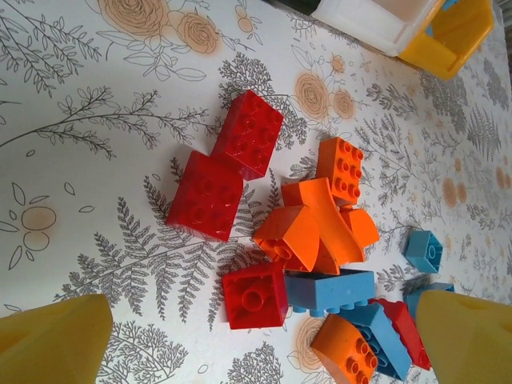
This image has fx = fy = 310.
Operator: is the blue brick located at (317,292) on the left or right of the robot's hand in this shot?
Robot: Right.
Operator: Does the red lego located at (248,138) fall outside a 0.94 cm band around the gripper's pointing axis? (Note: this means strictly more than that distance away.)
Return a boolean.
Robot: True
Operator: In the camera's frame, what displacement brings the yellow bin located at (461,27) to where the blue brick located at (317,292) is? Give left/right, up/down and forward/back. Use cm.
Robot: Left by 19.9 cm, down by 25.4 cm and back by 16.4 cm.
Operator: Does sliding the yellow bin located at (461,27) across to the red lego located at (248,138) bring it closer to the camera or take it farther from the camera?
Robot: Closer.
